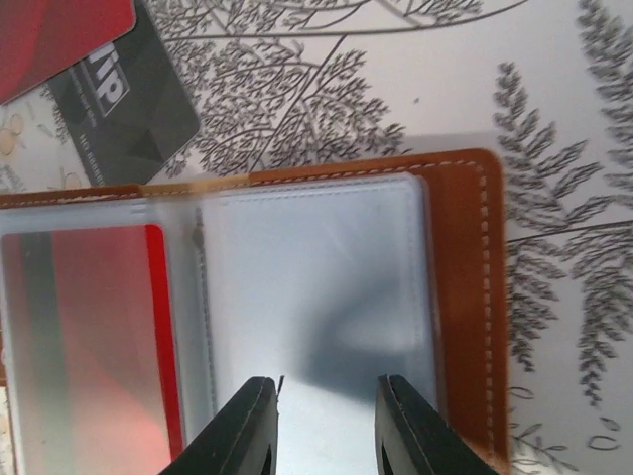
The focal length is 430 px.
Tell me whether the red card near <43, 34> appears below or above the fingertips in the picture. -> In the picture, the red card near <43, 34> is above the fingertips.
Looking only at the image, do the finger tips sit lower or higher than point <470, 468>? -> In the image, the finger tips appear higher than point <470, 468>.
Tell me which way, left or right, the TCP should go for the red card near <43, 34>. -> Horizontally, the red card near <43, 34> is offset from the gripper to the left.
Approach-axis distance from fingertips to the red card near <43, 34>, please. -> Only counting the approach direction, the red card near <43, 34> is forward of the fingertip plane by 3.8 in.
